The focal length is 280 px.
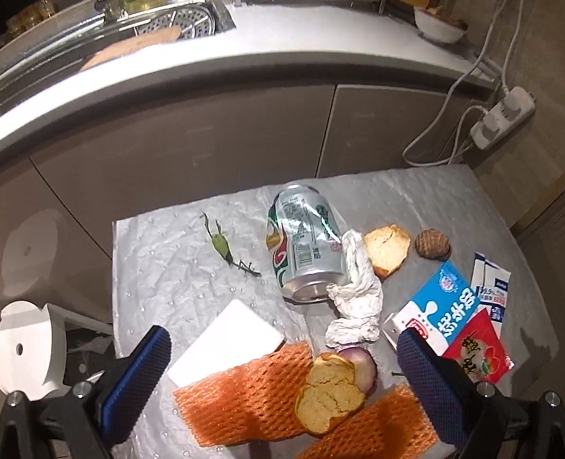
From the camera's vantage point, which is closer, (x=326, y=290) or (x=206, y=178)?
(x=326, y=290)

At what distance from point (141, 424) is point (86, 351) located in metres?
0.954

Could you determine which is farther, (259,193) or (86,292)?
(86,292)

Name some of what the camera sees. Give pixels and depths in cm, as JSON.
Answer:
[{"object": "small grey-covered table", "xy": [162, 260], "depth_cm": 29.6}, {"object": "torn bread roll", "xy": [329, 394], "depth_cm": 21.6}]

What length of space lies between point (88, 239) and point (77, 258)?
81mm

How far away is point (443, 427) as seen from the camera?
2.37 inches

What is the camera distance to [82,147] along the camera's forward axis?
296 millimetres

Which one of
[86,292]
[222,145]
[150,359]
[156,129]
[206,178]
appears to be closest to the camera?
[150,359]

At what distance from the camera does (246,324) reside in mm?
252

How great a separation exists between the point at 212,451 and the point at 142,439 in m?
0.073

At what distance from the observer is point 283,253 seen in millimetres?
261

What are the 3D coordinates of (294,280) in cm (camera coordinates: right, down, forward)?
(1.0, 4.4, 23.8)

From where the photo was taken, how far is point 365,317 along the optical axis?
0.775ft

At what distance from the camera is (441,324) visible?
23.0 centimetres

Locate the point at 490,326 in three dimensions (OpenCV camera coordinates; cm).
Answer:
(26.3, 11.4, 26.3)

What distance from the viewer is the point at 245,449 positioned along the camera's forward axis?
195 millimetres

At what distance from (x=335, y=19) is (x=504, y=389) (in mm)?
643

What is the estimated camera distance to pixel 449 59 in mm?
377
